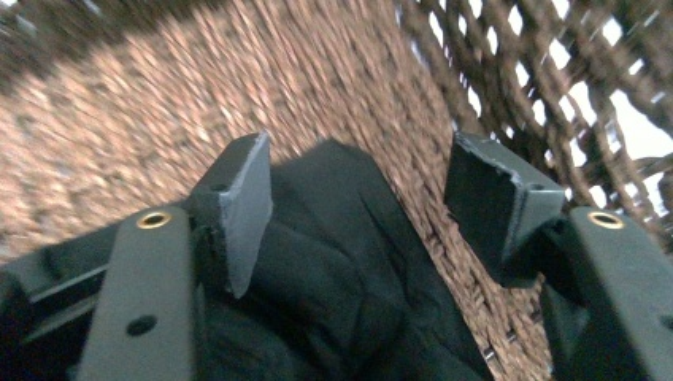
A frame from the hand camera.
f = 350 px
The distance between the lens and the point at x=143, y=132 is 11.2 centimetres.
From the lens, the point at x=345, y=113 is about 12.6 centimetres away.
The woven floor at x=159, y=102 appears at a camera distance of 11.4 centimetres.
